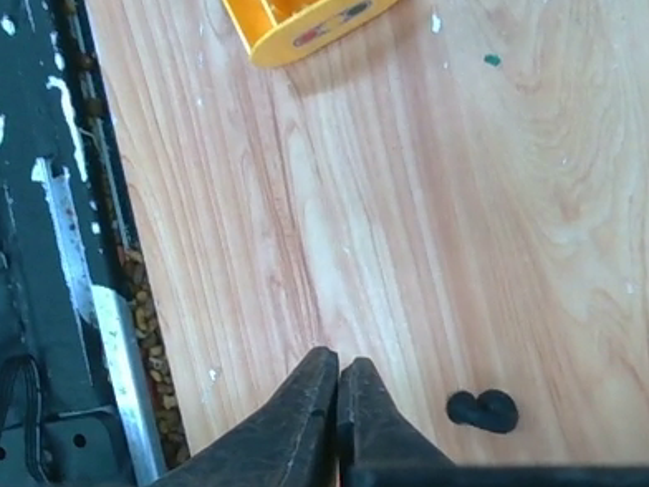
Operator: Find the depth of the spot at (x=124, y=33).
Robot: 29.8 cm
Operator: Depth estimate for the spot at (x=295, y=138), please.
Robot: 28.2 cm
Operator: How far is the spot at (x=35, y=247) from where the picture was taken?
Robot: 31.3 cm
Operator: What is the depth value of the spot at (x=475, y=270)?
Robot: 26.6 cm
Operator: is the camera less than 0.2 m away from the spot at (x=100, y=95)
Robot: no
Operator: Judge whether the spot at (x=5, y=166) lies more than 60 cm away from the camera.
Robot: no
